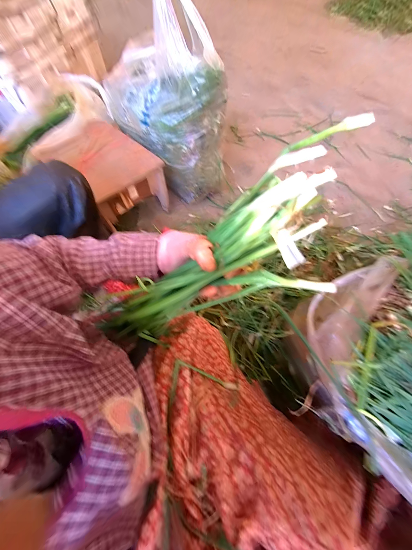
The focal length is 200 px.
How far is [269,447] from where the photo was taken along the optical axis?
31.2cm

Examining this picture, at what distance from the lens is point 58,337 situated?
0.695 ft

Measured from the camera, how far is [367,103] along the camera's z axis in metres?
1.369

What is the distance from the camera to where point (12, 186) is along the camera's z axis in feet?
1.505

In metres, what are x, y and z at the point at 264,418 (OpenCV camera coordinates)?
(0.107, 0.261, 0.365)

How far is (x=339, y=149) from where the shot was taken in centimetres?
116.7

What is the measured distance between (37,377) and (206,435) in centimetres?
24.8

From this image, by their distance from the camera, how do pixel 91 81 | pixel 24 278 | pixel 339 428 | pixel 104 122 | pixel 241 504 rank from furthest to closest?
pixel 91 81 → pixel 104 122 → pixel 339 428 → pixel 241 504 → pixel 24 278

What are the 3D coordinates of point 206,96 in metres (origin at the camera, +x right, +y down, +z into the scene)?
(0.002, -0.571, 0.641)

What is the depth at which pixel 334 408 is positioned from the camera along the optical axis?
11.83 inches

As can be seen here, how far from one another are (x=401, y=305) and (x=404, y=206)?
1.035 m

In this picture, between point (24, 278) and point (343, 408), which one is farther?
point (343, 408)

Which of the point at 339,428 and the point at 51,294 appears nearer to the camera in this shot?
the point at 51,294

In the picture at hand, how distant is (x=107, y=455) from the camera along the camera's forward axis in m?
0.185

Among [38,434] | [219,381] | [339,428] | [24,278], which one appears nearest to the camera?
[38,434]

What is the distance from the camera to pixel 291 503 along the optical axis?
10.27 inches

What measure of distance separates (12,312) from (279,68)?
2.338 meters

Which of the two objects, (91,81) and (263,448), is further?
(91,81)

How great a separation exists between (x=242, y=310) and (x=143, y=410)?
0.421 m

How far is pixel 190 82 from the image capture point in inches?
23.88

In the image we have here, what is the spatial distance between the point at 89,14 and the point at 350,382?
206.5cm

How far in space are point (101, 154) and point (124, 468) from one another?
91.8cm

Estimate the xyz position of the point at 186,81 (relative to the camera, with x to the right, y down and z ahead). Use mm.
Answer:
(-61, -597, 617)
